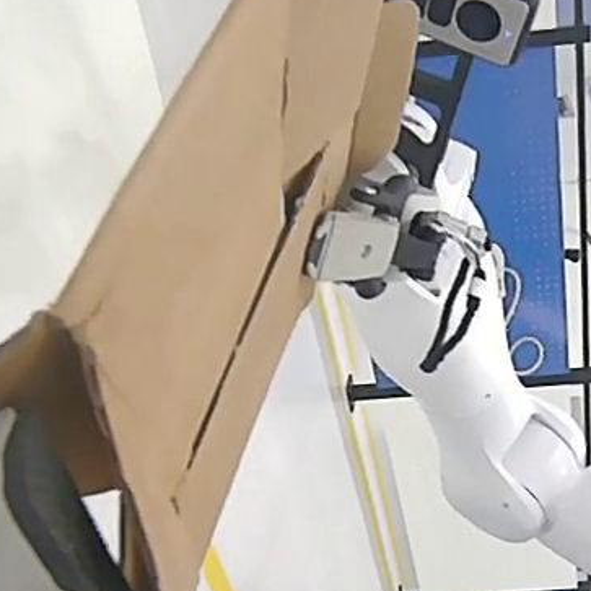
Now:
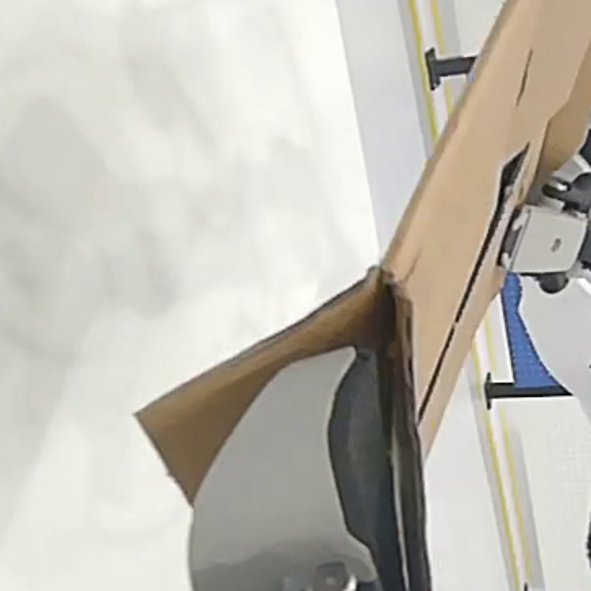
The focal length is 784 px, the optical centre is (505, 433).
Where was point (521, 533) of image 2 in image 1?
[392, 536]
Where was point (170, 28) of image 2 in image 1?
out of view
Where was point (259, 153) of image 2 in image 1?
[46, 153]
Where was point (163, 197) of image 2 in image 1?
out of view
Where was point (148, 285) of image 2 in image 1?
out of view
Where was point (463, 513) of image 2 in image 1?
[330, 520]
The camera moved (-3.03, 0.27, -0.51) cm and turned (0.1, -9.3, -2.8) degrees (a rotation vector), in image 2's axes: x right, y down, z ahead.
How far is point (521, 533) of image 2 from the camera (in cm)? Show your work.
Match in image 1: (392, 536)
Lens distortion: small
Without the rotation = (392, 536) rotated by (-0.1, 9.3, 2.8) degrees = (515, 534)
Disparity in x = 515 − 521 = -6 px, too small to triangulate
Depth ≈ 411.0 cm
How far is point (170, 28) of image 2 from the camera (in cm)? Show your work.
Match in image 1: out of view, so can't triangulate
Depth ≈ 39.6 cm
